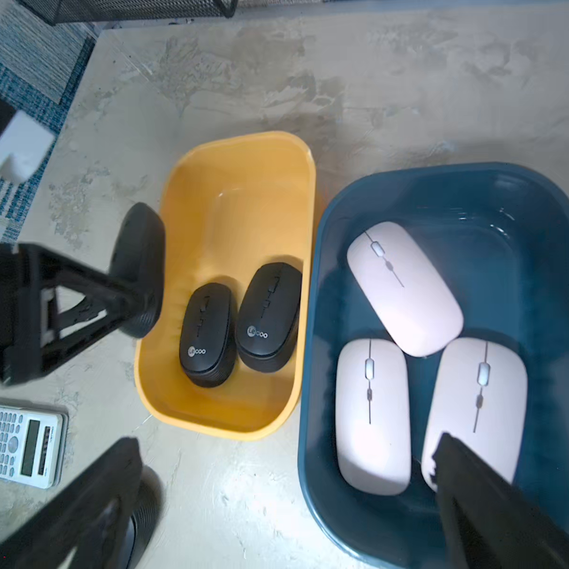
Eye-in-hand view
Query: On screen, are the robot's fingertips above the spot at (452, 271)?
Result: No.
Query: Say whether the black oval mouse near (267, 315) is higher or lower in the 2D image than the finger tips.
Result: In the 2D image, the black oval mouse near (267, 315) appears higher than the finger tips.
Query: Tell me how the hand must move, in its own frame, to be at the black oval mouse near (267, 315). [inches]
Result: The fingertips will meet the black oval mouse near (267, 315) after a gripper-frame move of 0.7 in to the left, 2.5 in down and 7.2 in forward.
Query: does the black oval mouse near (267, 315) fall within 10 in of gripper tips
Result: Yes
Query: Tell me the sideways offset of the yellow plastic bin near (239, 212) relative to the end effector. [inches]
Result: For the yellow plastic bin near (239, 212): 2.2 in to the left.
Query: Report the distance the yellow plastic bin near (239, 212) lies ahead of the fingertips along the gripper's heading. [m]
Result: 0.298 m forward.
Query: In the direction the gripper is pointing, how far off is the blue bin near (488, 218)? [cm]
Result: 19.5 cm more.
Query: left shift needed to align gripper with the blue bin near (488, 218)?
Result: No
